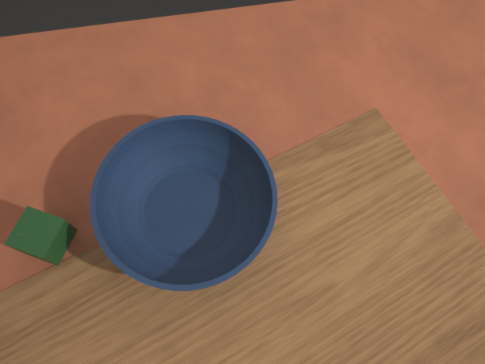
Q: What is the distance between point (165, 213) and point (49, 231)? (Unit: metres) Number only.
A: 0.077
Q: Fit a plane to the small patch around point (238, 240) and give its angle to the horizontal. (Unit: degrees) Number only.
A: 40
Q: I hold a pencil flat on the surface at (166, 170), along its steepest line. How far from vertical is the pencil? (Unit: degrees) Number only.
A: 57
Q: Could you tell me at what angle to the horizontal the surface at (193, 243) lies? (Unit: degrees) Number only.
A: 0
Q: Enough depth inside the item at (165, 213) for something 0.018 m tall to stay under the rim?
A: Yep
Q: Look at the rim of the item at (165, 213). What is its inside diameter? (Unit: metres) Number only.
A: 0.116
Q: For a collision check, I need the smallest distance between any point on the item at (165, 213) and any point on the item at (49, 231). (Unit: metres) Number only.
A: 0.021
